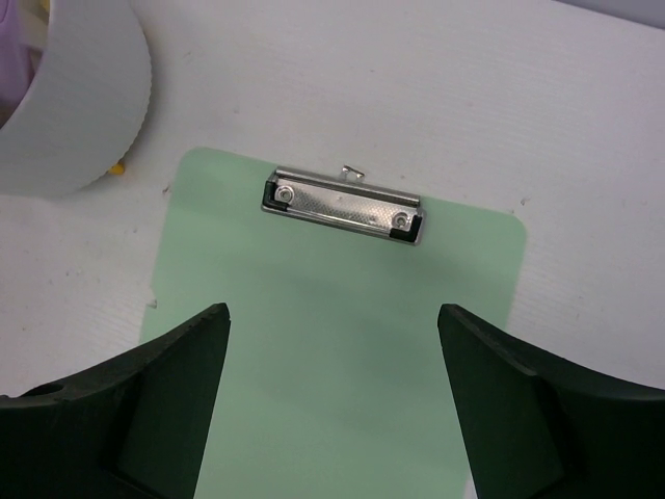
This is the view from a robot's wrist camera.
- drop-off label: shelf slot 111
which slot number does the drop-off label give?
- slot 111
- I want to know how far the point at (369,315) is from the flat green clipboard at pixel (342,276). A rough figure will do. Tell me briefly.
- 1 inch or so.
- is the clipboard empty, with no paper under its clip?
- Yes, there's no paper on it.
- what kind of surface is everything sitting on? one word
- Table
- How far is the point at (270,117) from me, looking through this camera? A rough figure will do. Tell me briefly.
- Depth: 10 inches.
- Estimate how far from the lens the flat green clipboard at pixel (342,276) is. A rough figure will do. Answer in a sentence.
- The flat green clipboard at pixel (342,276) sits about 10 inches away.
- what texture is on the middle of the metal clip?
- fine bumpy, dimpled texture
